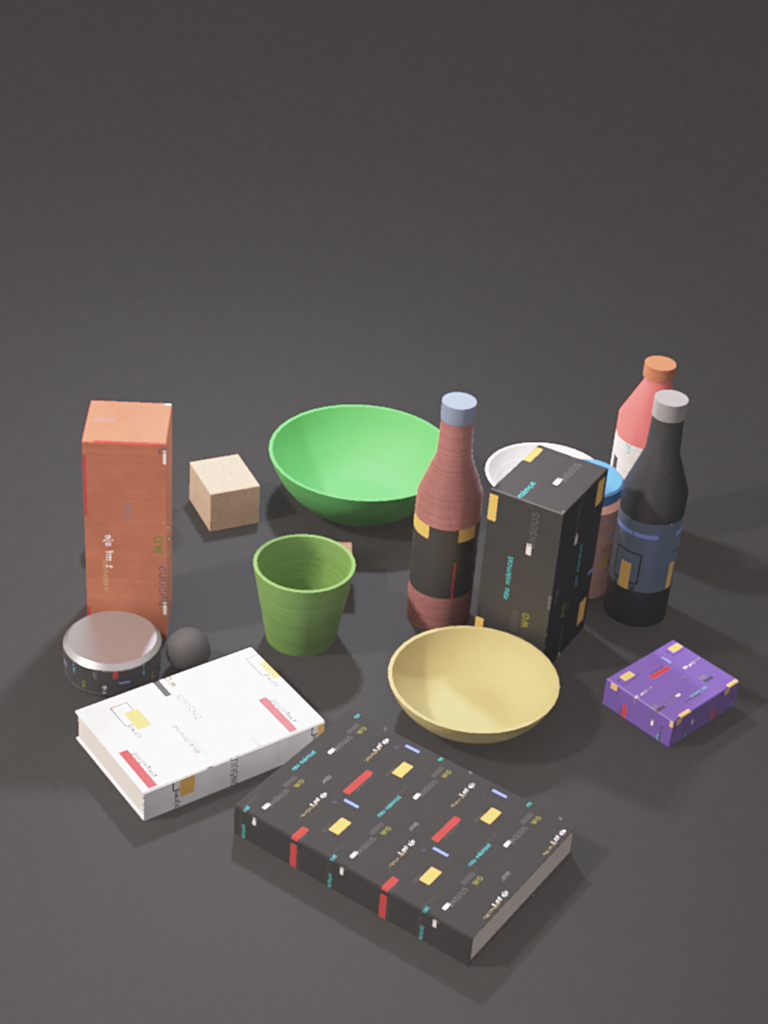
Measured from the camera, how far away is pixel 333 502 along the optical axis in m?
1.698

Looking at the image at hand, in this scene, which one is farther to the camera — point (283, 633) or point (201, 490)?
point (201, 490)

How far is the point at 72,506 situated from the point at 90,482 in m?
0.278

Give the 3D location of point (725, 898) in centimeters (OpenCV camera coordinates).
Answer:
(26.5, 30.0, 135.8)

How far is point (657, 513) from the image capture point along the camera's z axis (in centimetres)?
158.2

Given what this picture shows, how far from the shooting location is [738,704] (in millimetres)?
1562

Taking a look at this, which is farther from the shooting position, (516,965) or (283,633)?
(283,633)

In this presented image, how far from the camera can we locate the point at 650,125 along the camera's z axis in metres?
2.802

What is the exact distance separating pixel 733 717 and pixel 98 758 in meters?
0.555

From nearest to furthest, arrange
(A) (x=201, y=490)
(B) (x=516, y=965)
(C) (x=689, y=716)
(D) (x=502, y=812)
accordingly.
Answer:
(B) (x=516, y=965)
(D) (x=502, y=812)
(C) (x=689, y=716)
(A) (x=201, y=490)

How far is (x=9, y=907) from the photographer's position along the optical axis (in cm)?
130.1

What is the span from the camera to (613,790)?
1.455m

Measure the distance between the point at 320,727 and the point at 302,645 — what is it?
0.415 feet

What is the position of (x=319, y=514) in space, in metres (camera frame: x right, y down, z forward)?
(-0.064, 0.002, 1.739)

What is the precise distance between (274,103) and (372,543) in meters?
1.248

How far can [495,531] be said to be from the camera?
152.6 cm

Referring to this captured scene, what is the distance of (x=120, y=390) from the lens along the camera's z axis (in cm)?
196.7
